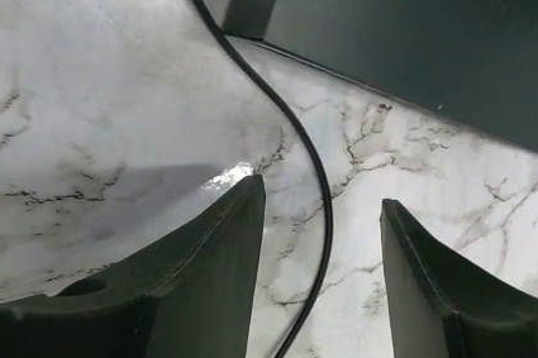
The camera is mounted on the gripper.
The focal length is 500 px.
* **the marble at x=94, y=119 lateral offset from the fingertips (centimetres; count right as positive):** -5.9
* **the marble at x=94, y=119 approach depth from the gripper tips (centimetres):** 0.9
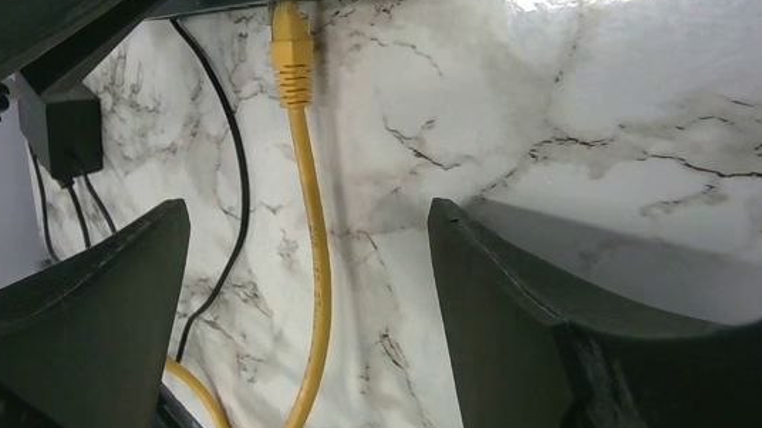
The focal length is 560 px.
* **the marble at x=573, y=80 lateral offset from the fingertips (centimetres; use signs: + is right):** +5.9
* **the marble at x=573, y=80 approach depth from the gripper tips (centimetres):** 0.7
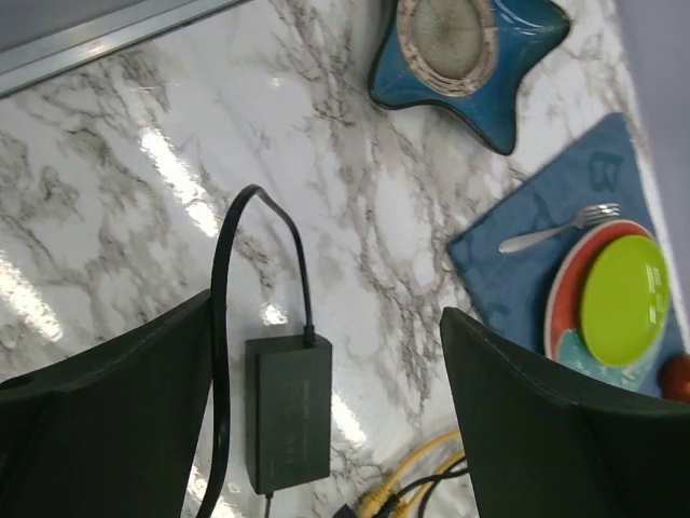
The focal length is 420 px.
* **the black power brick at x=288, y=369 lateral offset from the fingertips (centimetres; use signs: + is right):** -3.5
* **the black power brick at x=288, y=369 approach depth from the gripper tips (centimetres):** 5.2
